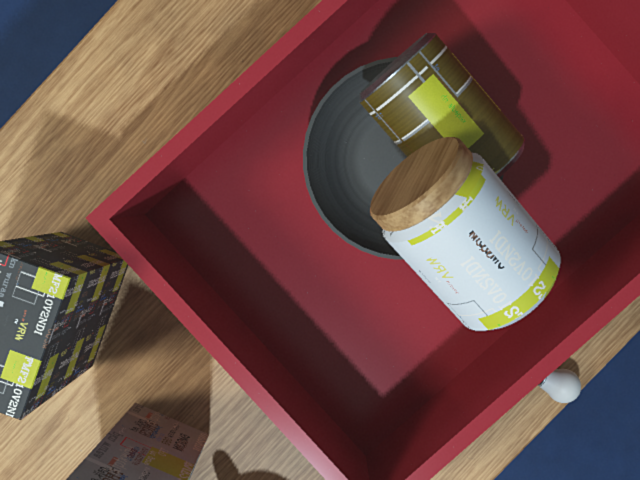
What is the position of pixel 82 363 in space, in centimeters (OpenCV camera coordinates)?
(-18.9, 9.8, 67.2)

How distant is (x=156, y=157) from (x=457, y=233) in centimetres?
21.4

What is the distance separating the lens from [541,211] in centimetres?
70.4

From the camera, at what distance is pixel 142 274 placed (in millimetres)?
592

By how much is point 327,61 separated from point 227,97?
0.467 feet

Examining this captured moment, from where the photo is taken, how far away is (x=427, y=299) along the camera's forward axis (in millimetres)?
709

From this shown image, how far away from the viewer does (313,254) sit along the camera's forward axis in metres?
0.71

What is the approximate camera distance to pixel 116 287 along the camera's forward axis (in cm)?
69.6

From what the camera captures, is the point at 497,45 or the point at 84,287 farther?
the point at 497,45

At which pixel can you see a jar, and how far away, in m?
(466, 235), 0.534 m

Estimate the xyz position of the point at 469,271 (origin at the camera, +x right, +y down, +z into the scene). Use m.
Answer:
(0.097, 0.020, 0.546)

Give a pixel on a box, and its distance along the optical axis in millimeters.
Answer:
[51,314], 543 millimeters

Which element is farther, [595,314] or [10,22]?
[10,22]

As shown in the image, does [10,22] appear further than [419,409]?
Yes

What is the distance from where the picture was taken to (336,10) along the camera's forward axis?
0.58 meters

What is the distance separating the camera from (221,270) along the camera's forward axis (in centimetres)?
70.9

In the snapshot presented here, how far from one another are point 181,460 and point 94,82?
316mm

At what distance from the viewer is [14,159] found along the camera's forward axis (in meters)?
0.71

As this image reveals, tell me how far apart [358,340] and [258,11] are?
0.29 metres
